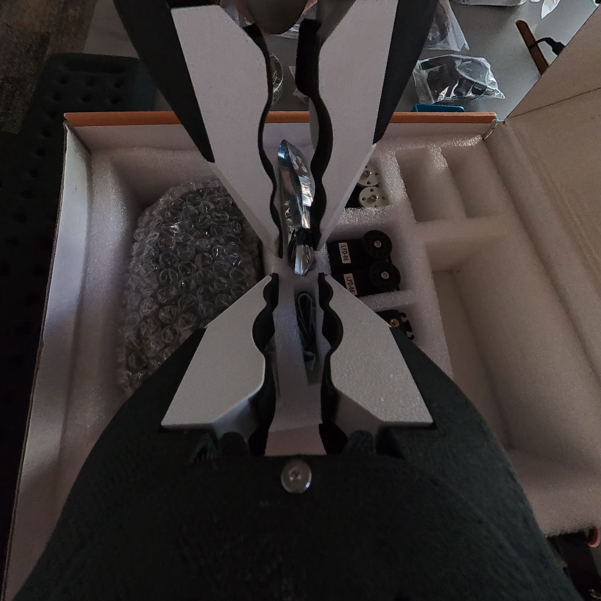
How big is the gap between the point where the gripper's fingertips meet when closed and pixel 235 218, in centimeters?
5.5

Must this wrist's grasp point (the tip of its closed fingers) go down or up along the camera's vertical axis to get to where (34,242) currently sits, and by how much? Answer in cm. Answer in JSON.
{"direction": "up", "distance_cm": 3.0}

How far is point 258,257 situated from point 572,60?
0.760ft

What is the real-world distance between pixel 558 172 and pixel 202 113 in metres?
0.23

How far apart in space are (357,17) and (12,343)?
254 mm

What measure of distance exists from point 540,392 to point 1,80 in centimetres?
205.5

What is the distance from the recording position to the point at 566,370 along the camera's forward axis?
15.0 centimetres

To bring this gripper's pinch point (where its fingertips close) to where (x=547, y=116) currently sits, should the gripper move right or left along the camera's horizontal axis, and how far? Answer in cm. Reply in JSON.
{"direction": "right", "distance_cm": 17.8}

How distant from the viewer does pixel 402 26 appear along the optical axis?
0.08 meters

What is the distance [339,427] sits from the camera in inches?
2.93

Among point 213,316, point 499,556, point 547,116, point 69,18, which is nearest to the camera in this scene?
point 499,556

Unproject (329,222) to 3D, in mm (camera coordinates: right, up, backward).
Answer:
(15, 40, -129)

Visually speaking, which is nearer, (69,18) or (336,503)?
(336,503)

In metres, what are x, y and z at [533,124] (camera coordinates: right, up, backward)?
(0.168, 0.127, -0.182)

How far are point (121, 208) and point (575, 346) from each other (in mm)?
288

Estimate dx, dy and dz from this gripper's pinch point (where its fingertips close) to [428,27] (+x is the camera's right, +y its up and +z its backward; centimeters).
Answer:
(4.3, 7.5, 7.2)

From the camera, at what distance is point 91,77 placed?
24.1cm

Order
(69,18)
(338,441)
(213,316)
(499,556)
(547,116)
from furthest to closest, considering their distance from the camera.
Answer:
(69,18) > (547,116) > (338,441) > (213,316) > (499,556)

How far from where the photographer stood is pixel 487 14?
383 mm

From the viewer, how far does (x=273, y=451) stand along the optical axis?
0.577 ft

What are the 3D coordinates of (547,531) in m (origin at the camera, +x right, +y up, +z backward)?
(0.117, -0.110, -0.120)

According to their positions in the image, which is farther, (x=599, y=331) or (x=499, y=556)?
(x=599, y=331)

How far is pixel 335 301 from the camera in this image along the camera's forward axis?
109 millimetres

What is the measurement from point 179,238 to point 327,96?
0.10 meters

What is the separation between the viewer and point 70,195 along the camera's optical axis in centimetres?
13.7

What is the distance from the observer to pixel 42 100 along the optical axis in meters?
0.23

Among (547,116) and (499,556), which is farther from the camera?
(547,116)
